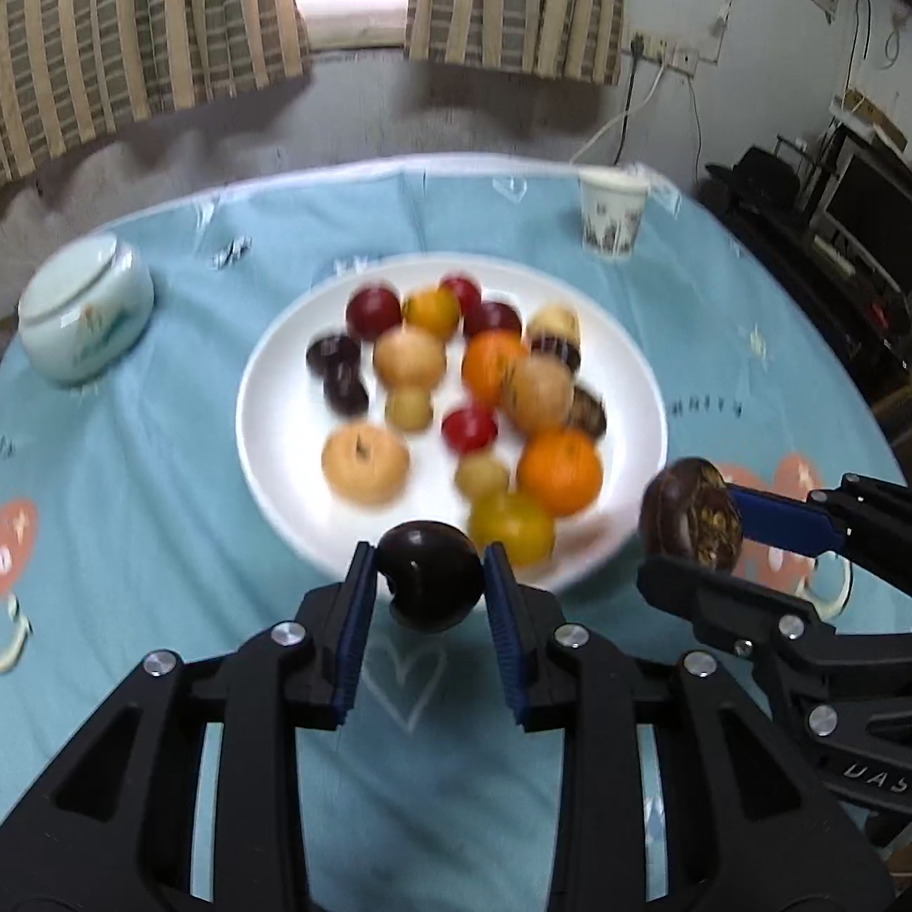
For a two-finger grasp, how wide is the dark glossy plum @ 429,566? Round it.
~0.03 metres
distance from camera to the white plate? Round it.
~0.25 metres
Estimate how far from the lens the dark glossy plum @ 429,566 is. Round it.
~0.11 metres
